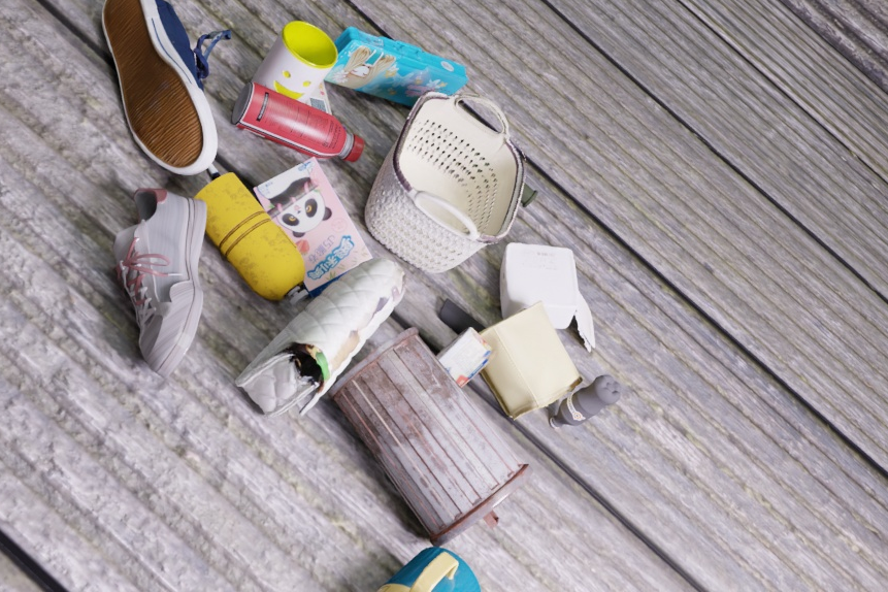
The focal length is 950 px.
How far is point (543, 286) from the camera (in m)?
1.243
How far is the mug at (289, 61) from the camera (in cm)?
127.5
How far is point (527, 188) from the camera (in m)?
1.369
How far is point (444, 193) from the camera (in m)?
1.191
